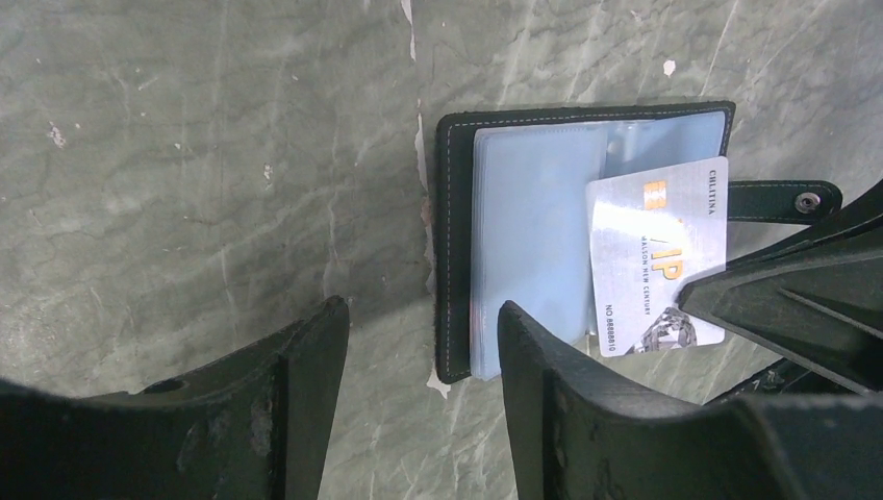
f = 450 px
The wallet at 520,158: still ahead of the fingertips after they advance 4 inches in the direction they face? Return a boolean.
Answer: false
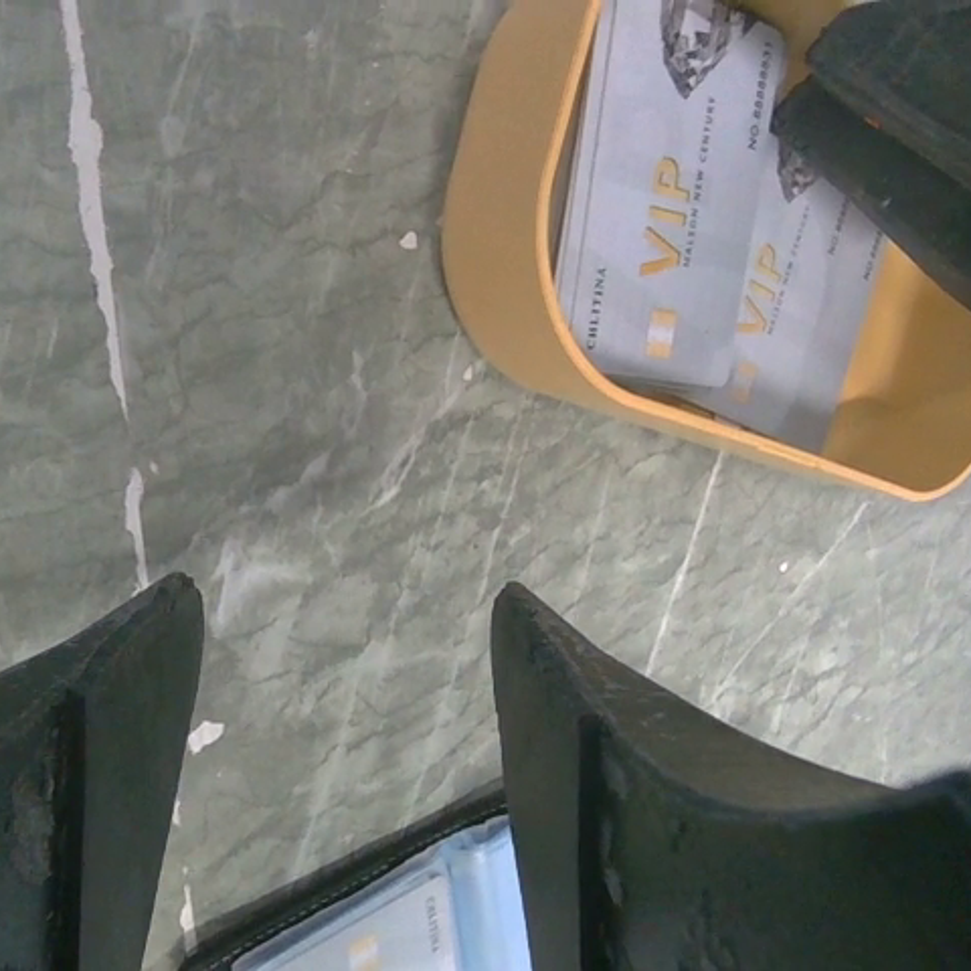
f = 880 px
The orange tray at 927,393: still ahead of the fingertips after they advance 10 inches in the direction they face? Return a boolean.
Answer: false
